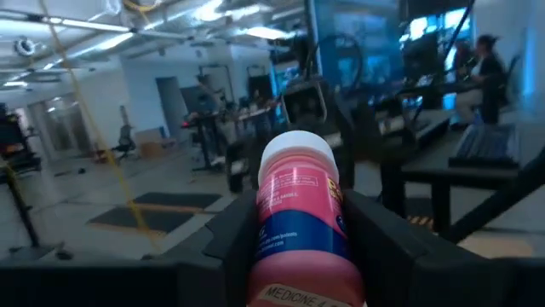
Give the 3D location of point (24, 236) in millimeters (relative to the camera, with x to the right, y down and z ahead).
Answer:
(-2438, 782, 2659)

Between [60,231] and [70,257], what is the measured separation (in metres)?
0.822

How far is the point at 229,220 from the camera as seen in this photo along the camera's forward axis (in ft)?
0.258

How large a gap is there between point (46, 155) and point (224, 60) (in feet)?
12.179

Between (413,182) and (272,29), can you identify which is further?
(272,29)

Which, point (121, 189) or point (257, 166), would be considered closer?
point (257, 166)

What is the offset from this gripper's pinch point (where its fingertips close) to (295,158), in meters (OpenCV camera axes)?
(-0.002, -0.018, 0.001)

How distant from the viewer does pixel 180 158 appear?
5484 mm

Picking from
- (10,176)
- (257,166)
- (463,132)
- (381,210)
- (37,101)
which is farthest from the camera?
(37,101)

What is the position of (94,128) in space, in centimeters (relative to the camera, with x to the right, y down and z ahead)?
(-342.8, -52.8, 519.2)

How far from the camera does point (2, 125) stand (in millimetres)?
2156

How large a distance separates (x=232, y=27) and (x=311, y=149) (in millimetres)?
5541

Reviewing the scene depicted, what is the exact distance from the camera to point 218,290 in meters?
0.056

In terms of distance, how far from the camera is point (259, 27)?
16.554 feet

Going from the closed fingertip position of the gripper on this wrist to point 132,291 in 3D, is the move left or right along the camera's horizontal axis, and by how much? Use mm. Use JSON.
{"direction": "left", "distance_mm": 29}

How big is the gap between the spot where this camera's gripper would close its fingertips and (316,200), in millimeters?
20

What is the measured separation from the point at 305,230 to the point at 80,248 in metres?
3.285

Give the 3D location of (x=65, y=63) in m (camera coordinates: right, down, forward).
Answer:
(-3.743, -1.653, 4.872)

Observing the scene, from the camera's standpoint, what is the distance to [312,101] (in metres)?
0.306

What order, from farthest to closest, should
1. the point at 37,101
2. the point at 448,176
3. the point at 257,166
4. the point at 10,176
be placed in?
the point at 37,101, the point at 10,176, the point at 448,176, the point at 257,166

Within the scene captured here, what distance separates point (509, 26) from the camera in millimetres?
3909

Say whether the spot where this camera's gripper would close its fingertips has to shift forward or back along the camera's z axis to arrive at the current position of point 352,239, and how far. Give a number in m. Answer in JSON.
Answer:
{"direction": "back", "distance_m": 0.020}

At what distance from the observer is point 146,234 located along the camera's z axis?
8.904ft

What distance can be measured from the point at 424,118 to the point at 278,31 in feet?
14.737

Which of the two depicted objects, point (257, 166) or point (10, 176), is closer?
point (257, 166)

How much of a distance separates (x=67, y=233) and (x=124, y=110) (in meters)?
2.897

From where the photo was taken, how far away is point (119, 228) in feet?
9.636
